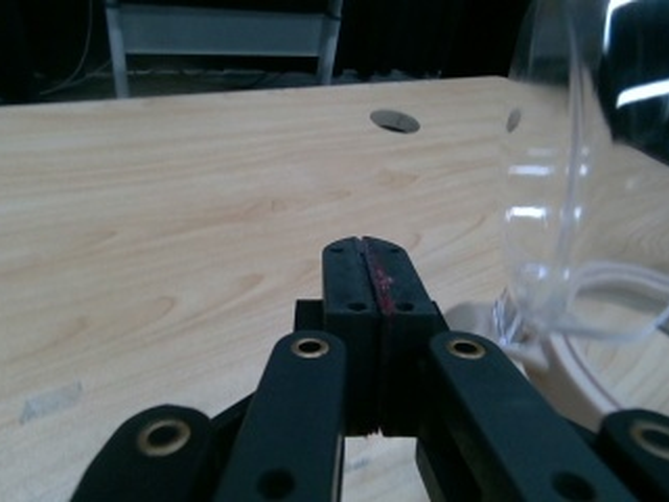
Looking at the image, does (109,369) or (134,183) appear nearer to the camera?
(109,369)

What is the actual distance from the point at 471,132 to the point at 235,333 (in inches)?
13.19

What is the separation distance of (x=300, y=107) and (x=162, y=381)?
30.4 centimetres

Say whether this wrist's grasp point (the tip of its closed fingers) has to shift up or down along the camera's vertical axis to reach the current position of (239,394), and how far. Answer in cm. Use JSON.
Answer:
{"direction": "down", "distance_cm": 5.7}

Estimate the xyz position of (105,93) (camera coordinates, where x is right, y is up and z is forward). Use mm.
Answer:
(-798, 549, 1539)

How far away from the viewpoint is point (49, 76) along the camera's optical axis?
1456 millimetres

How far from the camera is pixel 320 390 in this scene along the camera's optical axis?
0.203 feet

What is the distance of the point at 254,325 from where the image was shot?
23.1cm

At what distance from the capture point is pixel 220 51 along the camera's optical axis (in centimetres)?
152.2

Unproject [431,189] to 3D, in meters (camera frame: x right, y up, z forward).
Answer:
(0.076, 0.049, 0.363)

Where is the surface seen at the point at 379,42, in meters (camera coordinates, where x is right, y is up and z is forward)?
(0.194, 0.911, 1.992)

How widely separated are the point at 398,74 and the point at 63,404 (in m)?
2.140

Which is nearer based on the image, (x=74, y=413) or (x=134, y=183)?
(x=74, y=413)

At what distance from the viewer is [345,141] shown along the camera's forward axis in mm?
396

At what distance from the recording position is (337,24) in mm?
1597

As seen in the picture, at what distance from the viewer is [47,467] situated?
0.538 feet

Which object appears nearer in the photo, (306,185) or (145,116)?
(306,185)

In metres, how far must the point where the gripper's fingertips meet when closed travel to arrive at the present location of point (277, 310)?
0.134

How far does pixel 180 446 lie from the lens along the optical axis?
0.178 ft

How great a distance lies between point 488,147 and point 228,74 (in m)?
1.557

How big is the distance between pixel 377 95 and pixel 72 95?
142.3cm

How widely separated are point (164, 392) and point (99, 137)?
0.225 meters

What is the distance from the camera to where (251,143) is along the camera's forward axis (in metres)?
0.365

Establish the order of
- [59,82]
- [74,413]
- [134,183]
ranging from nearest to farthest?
[74,413]
[134,183]
[59,82]

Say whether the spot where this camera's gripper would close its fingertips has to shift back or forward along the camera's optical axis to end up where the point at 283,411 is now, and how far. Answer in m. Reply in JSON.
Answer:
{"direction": "back", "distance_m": 0.056}

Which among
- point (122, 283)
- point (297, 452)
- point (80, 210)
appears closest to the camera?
point (297, 452)

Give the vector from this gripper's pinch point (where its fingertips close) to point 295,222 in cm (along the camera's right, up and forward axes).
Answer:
(-3.1, 2.6, 18.6)
